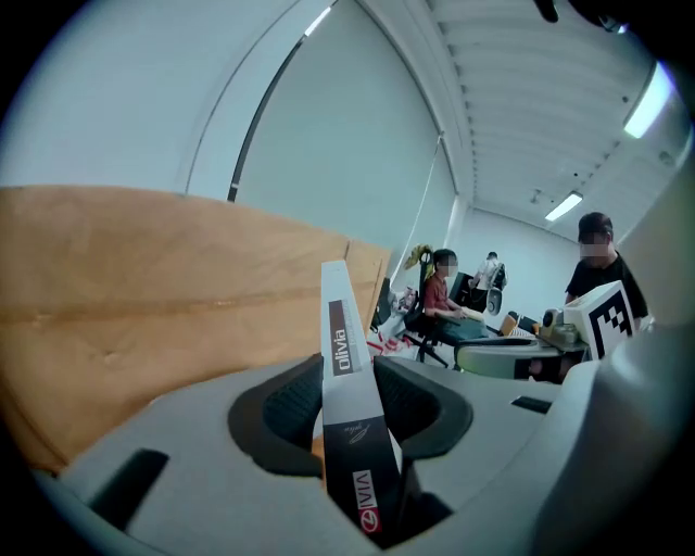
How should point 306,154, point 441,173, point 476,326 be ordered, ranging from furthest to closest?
point 441,173 → point 476,326 → point 306,154

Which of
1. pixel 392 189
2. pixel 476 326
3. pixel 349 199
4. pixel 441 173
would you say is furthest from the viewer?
pixel 441 173

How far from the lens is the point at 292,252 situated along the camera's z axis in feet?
1.503

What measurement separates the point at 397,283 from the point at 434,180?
4.366ft

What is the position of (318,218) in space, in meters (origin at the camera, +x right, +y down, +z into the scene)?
(-0.130, -0.265, 0.735)

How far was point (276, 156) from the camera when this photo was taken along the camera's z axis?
0.486 m

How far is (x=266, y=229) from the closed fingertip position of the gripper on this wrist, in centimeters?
38.0

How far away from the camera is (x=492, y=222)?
288.0 cm

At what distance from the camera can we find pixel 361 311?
87.6 centimetres

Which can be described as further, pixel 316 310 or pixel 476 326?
pixel 476 326

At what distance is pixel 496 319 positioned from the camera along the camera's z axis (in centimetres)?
289.4

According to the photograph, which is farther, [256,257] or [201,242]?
[256,257]

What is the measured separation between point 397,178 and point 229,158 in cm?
114.3

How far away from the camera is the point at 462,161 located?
1849 millimetres

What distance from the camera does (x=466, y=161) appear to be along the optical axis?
186.9 cm

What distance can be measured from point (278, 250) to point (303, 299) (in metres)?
0.200

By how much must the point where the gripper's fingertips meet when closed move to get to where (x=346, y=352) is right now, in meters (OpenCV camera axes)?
(-0.008, 0.002, 0.001)

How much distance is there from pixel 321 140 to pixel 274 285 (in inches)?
24.87

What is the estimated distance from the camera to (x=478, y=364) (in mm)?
122

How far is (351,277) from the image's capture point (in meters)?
0.713

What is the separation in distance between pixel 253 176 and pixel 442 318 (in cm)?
152.2

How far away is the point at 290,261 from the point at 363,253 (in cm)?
36.8

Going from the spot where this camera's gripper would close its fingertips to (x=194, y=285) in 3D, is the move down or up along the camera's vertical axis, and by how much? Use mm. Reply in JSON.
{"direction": "up", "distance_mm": 32}

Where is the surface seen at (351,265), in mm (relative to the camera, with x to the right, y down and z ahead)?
(20, -42, 688)

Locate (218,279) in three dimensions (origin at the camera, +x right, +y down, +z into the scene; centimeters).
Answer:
(-29.6, 1.0, 32.4)

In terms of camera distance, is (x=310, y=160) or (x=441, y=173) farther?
(x=441, y=173)

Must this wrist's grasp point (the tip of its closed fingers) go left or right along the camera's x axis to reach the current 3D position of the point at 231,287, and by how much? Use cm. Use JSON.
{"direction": "left", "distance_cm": 28.9}
